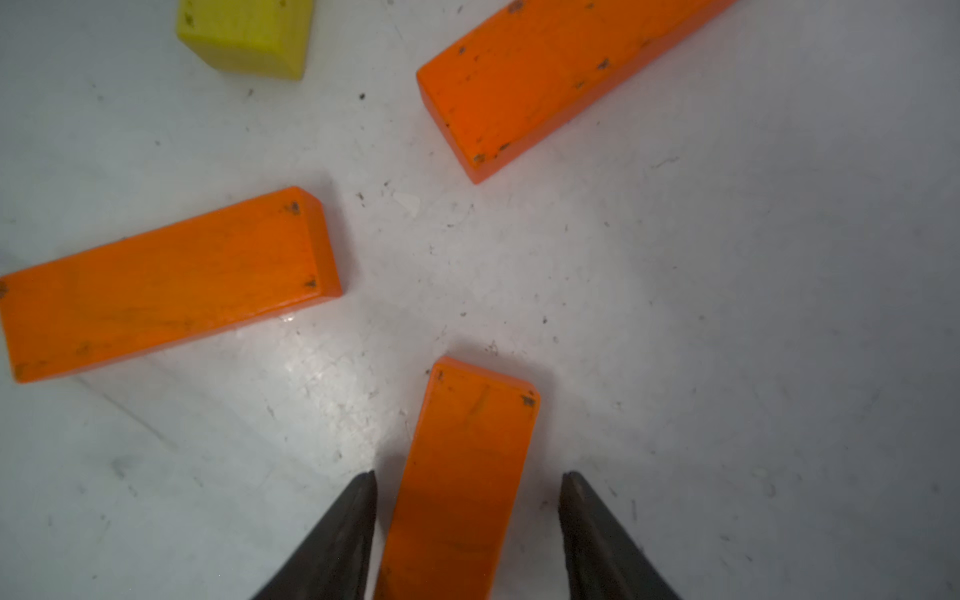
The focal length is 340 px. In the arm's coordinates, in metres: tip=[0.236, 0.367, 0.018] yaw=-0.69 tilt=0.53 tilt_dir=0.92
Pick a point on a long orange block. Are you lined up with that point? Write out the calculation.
Long orange block: pixel (241, 263)
Spot straight below the gripper: (468, 491)
Error right in the picture ~ -0.057 m
Error up in the picture ~ 0.058 m
Picture right, in the arm's axes = (cos(yaw), sin(yaw)) = (cos(-0.69), sin(-0.69)) = (0.771, -0.637)
Picture up, in the arm's axes = (-sin(yaw), cos(yaw)) = (0.637, 0.771)
Move = error right * picture right + error up * picture up = -0.057 * (0.771, -0.637) + 0.058 * (0.637, 0.771) = (-0.007, 0.081) m
Target = tip + move = (0.236, 0.367) + (-0.007, 0.081) = (0.229, 0.448) m
Distance to move = sqrt((-0.007)**2 + 0.081**2) = 0.081 m
Lined up (within 0.02 m)? 0.081 >= 0.02, so no
